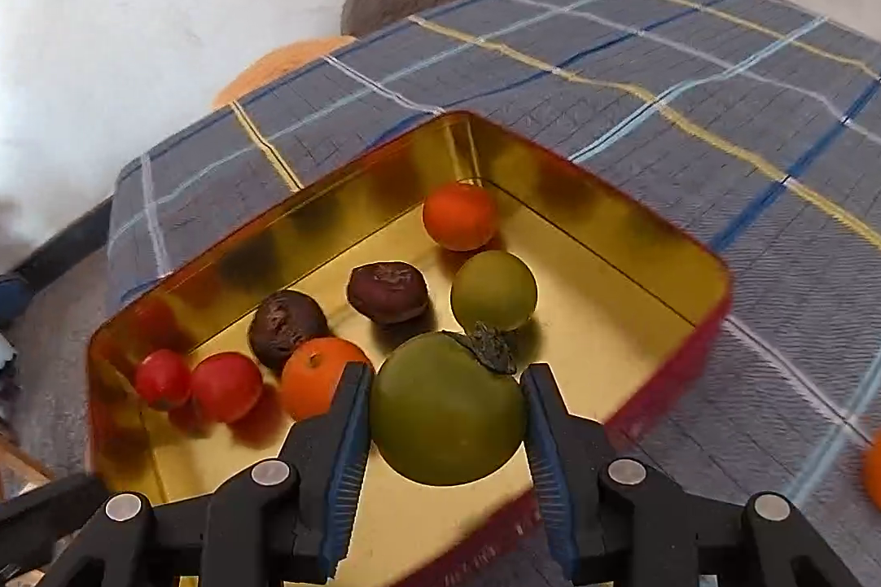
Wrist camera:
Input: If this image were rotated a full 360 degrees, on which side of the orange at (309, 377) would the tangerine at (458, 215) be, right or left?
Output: right
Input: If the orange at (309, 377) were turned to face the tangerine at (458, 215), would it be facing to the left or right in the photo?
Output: right
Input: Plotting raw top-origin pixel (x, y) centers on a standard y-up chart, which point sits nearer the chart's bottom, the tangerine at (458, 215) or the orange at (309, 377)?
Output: the tangerine
